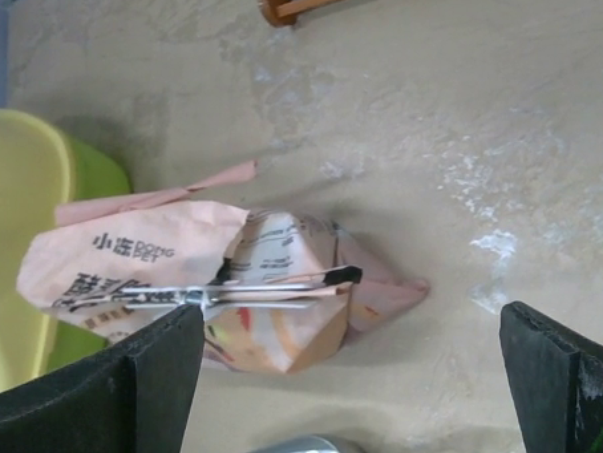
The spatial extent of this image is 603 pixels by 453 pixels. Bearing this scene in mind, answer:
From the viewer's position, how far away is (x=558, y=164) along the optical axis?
33.7 cm

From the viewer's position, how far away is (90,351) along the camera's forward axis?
0.626 m

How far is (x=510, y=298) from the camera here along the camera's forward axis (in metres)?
0.349

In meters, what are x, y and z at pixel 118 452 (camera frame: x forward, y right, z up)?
(0.097, -0.034, -0.042)

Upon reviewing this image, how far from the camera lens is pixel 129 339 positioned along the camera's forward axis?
11.6cm

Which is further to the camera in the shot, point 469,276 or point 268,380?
point 268,380

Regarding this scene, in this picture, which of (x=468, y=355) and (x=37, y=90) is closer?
(x=468, y=355)

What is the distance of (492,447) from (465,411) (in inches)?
1.18

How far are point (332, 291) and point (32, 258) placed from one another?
0.270 meters

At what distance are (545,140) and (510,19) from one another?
0.307 ft

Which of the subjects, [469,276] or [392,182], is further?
[392,182]

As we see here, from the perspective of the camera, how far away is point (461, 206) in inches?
14.87

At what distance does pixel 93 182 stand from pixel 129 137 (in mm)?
93

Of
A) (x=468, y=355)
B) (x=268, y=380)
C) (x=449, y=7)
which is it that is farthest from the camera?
(x=268, y=380)

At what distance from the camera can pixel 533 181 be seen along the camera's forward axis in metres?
0.346

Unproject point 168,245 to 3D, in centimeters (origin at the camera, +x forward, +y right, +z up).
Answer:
(40.8, -10.0, -1.5)

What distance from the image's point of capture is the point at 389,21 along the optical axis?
0.431 m

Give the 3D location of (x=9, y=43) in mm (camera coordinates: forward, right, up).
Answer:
(872, -450, 283)

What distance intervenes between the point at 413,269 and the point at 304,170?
0.460 ft

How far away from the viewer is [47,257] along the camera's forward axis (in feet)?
1.394

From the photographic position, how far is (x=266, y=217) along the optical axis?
1.291ft

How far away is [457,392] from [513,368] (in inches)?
10.04

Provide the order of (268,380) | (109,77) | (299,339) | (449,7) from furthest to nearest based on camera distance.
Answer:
(109,77) → (268,380) → (449,7) → (299,339)
